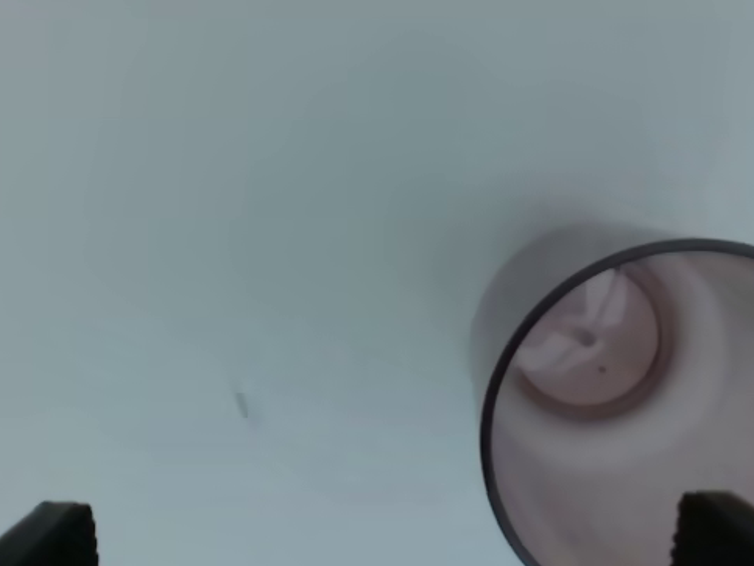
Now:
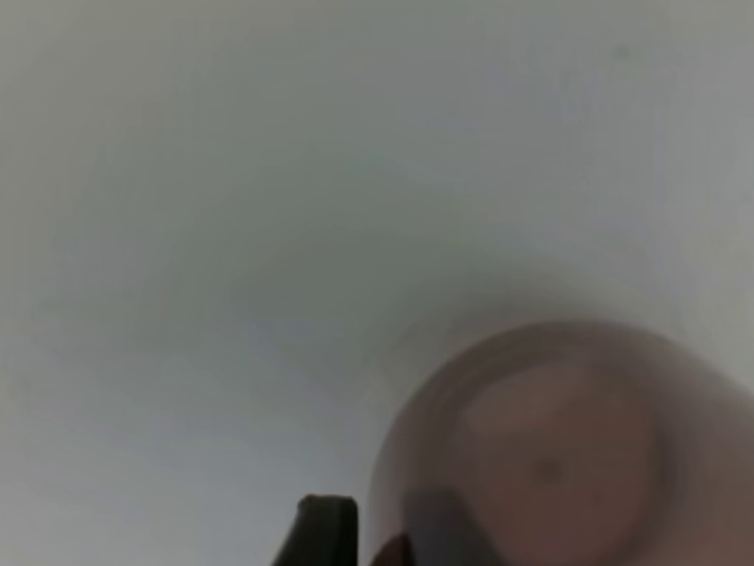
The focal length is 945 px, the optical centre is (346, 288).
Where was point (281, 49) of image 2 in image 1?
[418, 26]
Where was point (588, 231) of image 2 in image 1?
[606, 141]
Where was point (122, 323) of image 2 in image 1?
[313, 195]
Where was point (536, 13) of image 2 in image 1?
[575, 5]
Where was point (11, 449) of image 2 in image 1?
[241, 274]
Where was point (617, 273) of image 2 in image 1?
[625, 168]
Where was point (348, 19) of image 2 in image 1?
[460, 8]
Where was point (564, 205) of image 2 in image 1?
[592, 124]
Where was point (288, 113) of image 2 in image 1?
[421, 65]
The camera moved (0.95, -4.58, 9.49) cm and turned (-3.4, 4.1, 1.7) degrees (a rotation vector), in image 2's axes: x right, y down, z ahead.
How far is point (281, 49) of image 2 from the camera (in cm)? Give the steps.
Match in image 1: (418, 26)
Lens distortion: small
Corrected for the turn = (418, 26) rotated by (3.4, -4.1, -1.7) degrees = (342, -36)
Parallax in y = -36 − 49 = -85 px
Pixels from centre = -36 − 288 = -324 px
Depth = (focal length × move down − pixels from centre × move ahead) / parallax = (945 × (-4.58) − (-324) × 9.49) / (-85) = (-4328.1 − (-3074.76)) / (-85) = -1253.34 / (-85) = 14.7 cm
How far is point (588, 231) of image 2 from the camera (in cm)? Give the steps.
Match in image 1: (606, 141)
Lens distortion: small
Corrected for the turn = (606, 141) rotated by (3.4, -4.1, -1.7) degrees = (532, 79)
Parallax in y = 79 − 231 = -152 px
Pixels from centre = 79 − 288 = -209 px
Depth = (focal length × move down − pixels from centre × move ahead) / parallax = (945 × (-4.58) − (-209) × 9.49) / (-152) = (-4328.1 − (-1983.41)) / (-152) = -2344.69 / (-152) = 15.4 cm
